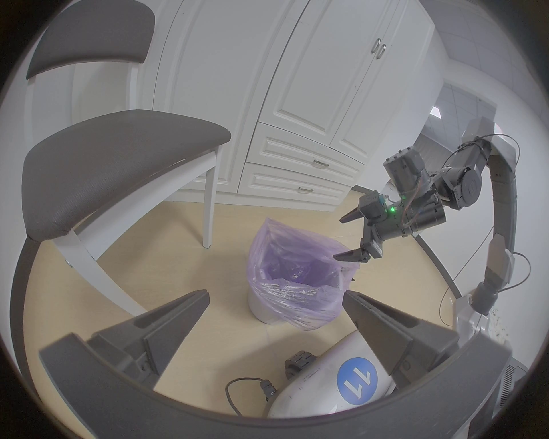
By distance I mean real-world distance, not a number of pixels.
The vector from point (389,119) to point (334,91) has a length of 47.7 centimeters.
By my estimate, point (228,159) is 60.3 centimeters from the camera.
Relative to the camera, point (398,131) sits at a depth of 142.0 centimeters.
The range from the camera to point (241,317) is 41.3 centimeters.
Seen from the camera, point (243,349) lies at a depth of 34.2 centimeters.
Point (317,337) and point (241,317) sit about 28.1 centimeters from each other.
